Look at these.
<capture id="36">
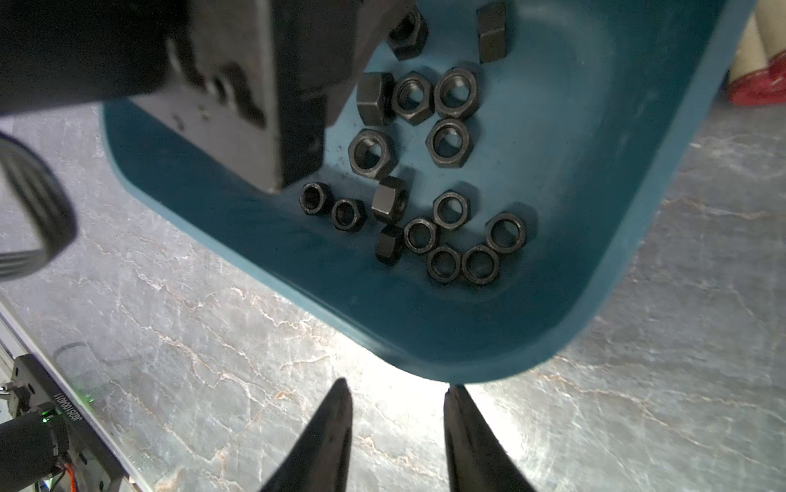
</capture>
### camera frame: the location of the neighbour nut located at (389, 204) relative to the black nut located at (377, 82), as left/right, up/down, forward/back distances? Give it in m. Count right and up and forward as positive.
+0.006, -0.056, +0.002

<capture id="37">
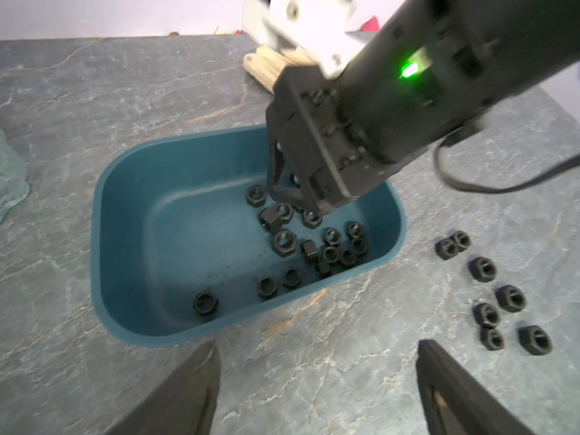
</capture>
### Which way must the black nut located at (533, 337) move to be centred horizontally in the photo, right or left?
left

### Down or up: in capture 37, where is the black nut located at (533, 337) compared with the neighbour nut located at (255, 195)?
down

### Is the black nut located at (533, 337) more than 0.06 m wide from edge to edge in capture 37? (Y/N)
N

